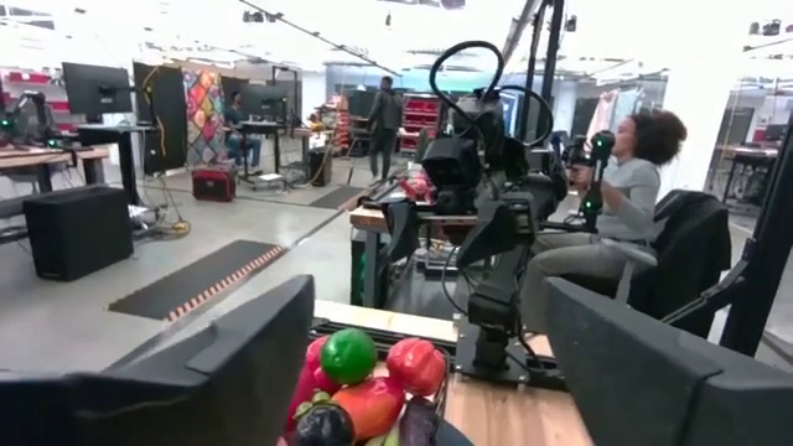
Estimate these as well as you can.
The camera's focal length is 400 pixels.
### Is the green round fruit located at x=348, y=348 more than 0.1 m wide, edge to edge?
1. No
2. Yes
1

